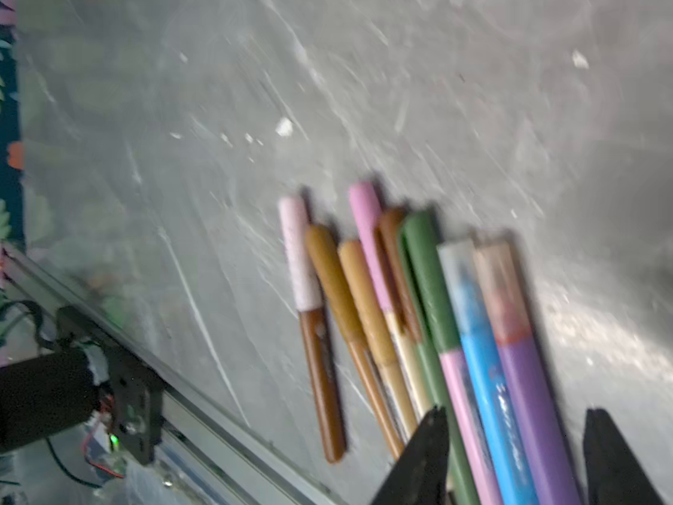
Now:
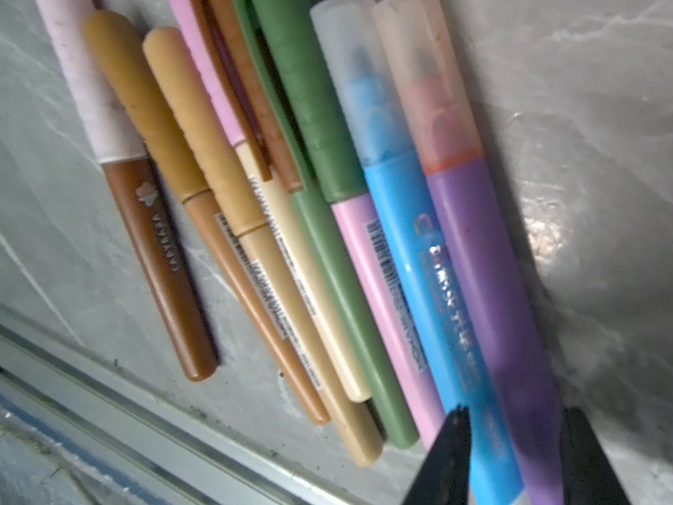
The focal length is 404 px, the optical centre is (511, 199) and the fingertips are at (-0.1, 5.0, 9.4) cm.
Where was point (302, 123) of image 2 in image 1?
[427, 307]
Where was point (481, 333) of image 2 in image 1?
[529, 449]
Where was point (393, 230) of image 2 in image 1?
[476, 375]
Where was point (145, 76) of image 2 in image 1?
[336, 266]
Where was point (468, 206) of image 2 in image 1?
[522, 366]
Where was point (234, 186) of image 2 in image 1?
[380, 336]
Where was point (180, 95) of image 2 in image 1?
[355, 278]
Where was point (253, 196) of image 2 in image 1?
[391, 343]
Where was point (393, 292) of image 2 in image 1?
[473, 414]
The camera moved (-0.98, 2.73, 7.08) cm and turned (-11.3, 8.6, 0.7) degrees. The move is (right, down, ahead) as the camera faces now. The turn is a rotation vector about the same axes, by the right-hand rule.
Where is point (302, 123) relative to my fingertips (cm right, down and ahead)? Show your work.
Same point in image 1: (427, 307)
Lens distortion: small, but non-square pixels can throw off triangulation
Estimated depth ≈ 10.2 cm
Right of the camera = (x − centre x) × depth ÷ focal length = (302 − 511) × 10.2 ÷ 404 = -5.3 cm
Down from the camera = (y − centre y) × depth ÷ focal length = (123 − 199) × 10.2 ÷ 404 = -1.9 cm
From the fingertips = (right, down, depth) − fingertips = (-5.3, -1.9, 10.2) − (-0.1, 5.0, 9.4) = (-5.2, -6.9, 0.8) cm
Between the fingers? no
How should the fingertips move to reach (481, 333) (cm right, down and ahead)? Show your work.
Same point in image 1: (529, 449)
Lens distortion: small, but non-square pixels can throw off triangulation
Estimated depth ≈ 9.9 cm
Right of the camera ≈ -0.7 cm
Down from the camera ≈ 3.1 cm
From the fingertips = (right, down, depth) − fingertips = (-0.7, 3.1, 9.9) − (-0.1, 5.0, 9.4) = (-0.6, -1.9, 0.5) cm
Between the fingers? maybe
